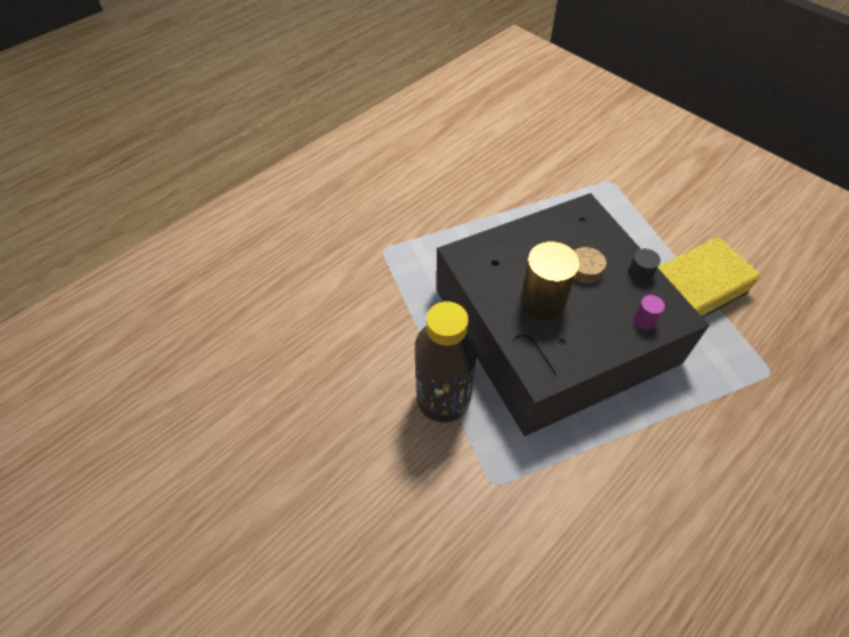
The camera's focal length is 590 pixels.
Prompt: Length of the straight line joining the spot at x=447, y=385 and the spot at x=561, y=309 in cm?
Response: 12.0

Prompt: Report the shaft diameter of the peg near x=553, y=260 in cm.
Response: 4.0

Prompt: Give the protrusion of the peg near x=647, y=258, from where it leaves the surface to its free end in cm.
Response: 2.1

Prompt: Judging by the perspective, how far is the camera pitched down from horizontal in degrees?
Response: 55

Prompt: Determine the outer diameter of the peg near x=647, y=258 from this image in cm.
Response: 2.3

